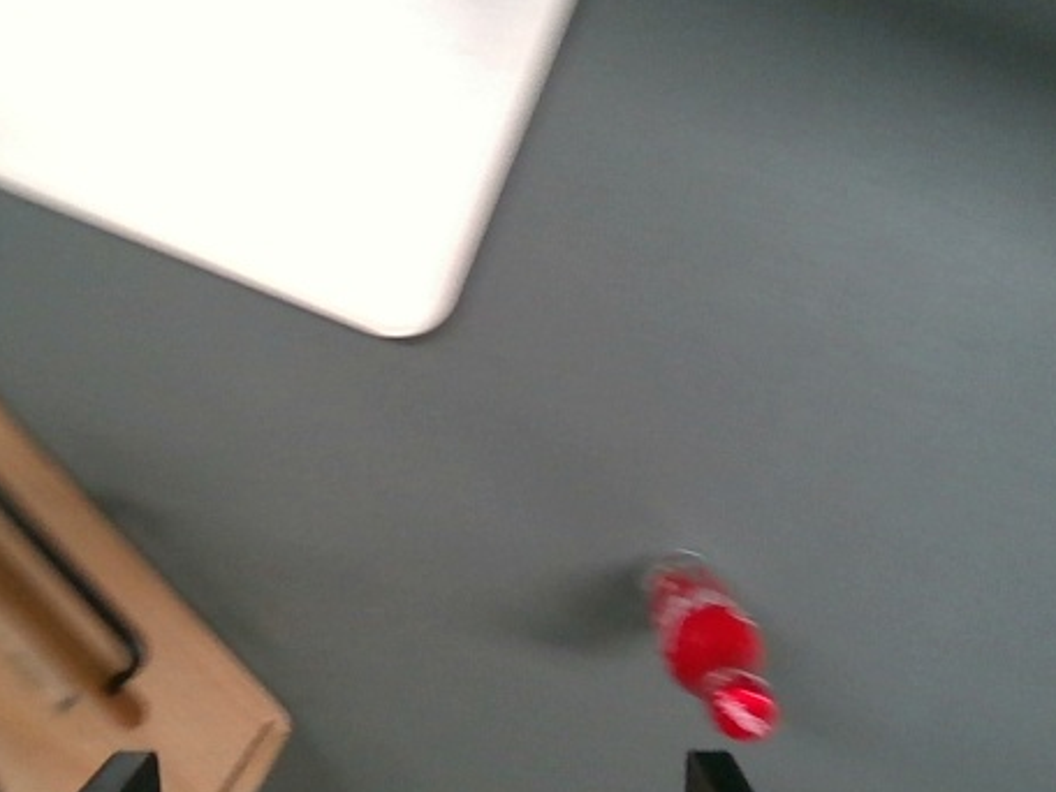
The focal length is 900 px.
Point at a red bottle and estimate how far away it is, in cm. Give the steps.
Position in the image: (714, 649)
Edges: (676, 680), (748, 619)
Size in the image = sqrt((748 - 676)^2 + (680 - 619)^2) = 94 px
Actual size: about 5.3 cm
Depth = focal length * actual size / size in the image = 900 * 5.3 / 94 = 50.7 cm
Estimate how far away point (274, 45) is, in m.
0.545
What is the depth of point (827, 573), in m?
0.589
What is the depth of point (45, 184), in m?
0.568
